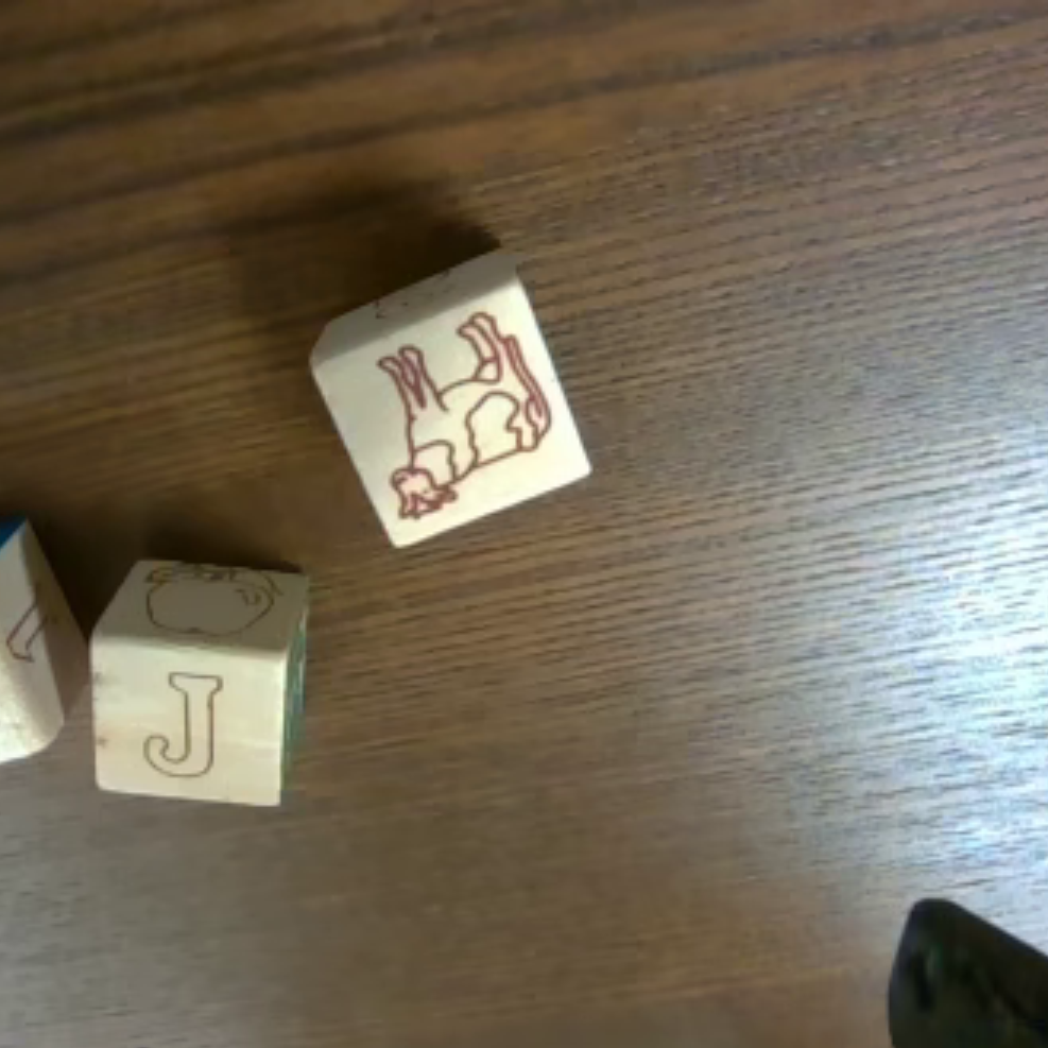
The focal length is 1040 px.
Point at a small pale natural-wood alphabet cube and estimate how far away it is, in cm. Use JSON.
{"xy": [202, 622], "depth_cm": 16.2}
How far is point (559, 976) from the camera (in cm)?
22.3
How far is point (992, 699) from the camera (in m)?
0.19
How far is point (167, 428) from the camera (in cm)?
17.3
